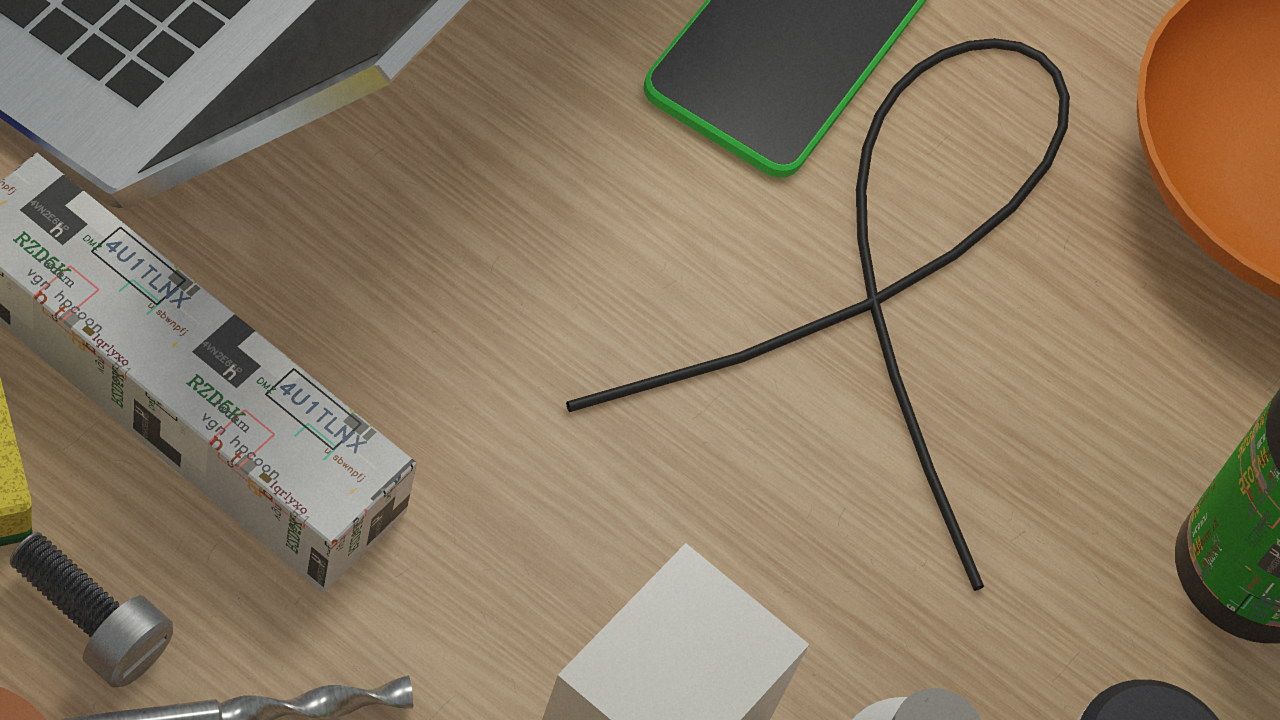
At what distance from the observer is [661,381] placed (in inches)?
43.24

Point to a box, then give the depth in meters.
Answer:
(193, 379), 1.022 meters

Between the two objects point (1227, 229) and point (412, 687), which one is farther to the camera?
point (1227, 229)

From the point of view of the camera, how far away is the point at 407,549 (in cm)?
104.8

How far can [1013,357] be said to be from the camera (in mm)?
1137

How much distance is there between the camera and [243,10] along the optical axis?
1.144 metres

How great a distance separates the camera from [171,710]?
98.8 cm

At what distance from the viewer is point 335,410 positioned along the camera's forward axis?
3.366 ft

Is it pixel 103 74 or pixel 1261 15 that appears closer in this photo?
pixel 103 74

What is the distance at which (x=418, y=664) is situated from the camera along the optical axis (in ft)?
3.363

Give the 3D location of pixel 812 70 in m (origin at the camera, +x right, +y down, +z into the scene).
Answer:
(0.071, -0.119, 1.182)

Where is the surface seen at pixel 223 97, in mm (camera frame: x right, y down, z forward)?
(-159, -100, 1094)

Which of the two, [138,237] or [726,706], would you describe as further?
[138,237]

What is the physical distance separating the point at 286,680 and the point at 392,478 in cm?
8.1

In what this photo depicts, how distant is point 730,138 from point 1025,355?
0.147m

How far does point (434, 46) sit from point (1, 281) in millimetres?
219

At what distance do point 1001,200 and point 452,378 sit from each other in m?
0.247

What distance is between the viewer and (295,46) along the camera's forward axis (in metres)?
1.074
